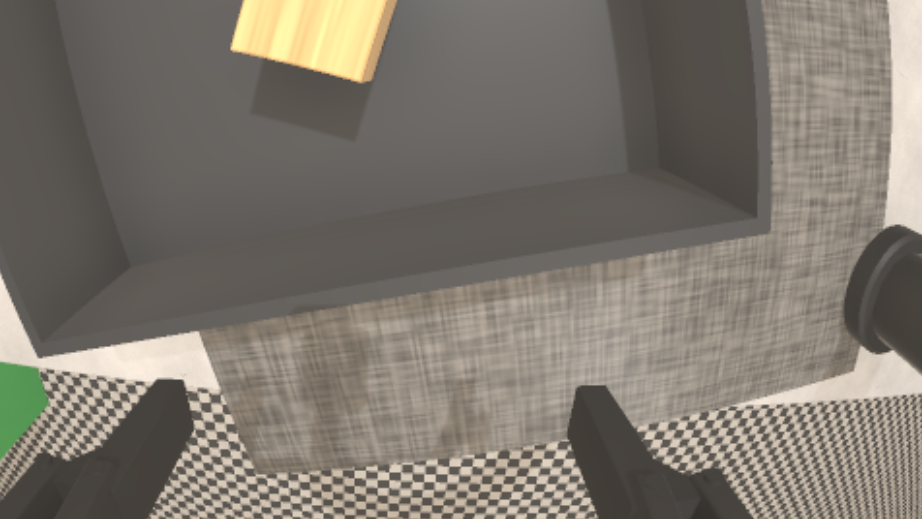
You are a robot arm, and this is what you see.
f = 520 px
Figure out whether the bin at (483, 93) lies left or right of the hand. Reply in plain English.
Right!
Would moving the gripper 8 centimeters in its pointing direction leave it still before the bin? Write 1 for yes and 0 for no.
1
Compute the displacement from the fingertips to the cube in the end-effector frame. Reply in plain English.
2.4 centimeters left, 11.3 centimeters up and 8.0 centimeters forward to reach the cube.
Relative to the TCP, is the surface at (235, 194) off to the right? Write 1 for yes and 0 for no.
0
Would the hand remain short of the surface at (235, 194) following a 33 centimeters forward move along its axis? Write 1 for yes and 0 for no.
0
